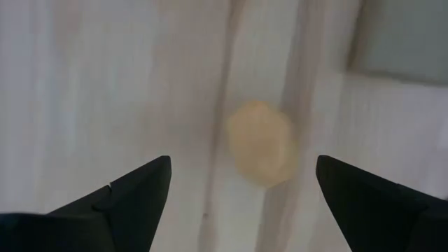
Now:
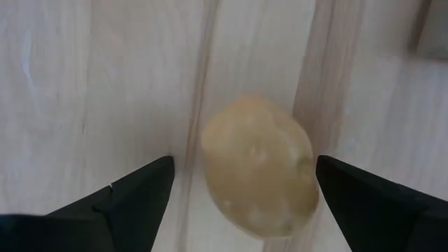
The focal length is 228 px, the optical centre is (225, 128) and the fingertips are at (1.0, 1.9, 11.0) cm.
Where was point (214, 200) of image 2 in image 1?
[233, 164]
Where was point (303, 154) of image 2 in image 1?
[290, 139]
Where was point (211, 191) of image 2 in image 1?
[231, 158]
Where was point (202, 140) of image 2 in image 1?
[224, 126]
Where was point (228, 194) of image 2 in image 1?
[241, 162]
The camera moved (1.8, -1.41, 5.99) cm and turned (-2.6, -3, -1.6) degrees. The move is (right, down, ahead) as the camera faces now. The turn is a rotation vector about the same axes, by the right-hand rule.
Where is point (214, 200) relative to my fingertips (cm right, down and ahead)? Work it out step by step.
Same point in image 1: (233, 164)
Lens distortion: small
Corrected for the turn = (233, 164) rotated by (2.6, 3, 1.6) degrees = (244, 154)
Shift in y = 154 - 200 = -46 px
Pixels from centre = 154 - 128 = 26 px
Depth = (focal length * move down - pixels from centre * move ahead) / shift = (228 * (-1.41) - 26 * 5.99) / (-46) = (-321.48 - 155.74) / (-46) = -477.22 / (-46) = 10.4 cm
Right of the camera = (x - centre x) * depth / focal length = (214 - 225) * 10.4 / 228 = -0.5 cm
Down from the camera = (y - centre y) * depth / focal length = (200 - 128) * 10.4 / 228 = 3.3 cm
Offset = (right, down, depth) - fingertips = (-0.5, 3.3, 10.4) - (1.0, 1.9, 11.0) = (-1.5, 1.4, -0.6) cm
Between the fingers? maybe
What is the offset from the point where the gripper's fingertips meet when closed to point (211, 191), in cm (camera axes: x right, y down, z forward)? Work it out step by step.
Same point in image 1: (231, 158)
Lens distortion: small
Corrected for the turn = (231, 158) rotated by (2.6, 3, 1.6) degrees = (242, 148)
Shift in y = 148 - 191 = -43 px
Pixels from centre = 148 - 128 = 20 px
Depth = (focal length * move down - pixels from centre * move ahead) / shift = (228 * (-1.41) - 20 * 5.99) / (-43) = (-321.48 - 119.8) / (-43) = -441.28 / (-43) = 10.3 cm
Right of the camera = (x - centre x) * depth / focal length = (211 - 225) * 10.3 / 228 = -0.6 cm
Down from the camera = (y - centre y) * depth / focal length = (191 - 128) * 10.3 / 228 = 2.8 cm
Offset = (right, down, depth) - fingertips = (-0.6, 2.8, 10.3) - (1.0, 1.9, 11.0) = (-1.6, 0.9, -0.7) cm
Between the fingers? yes
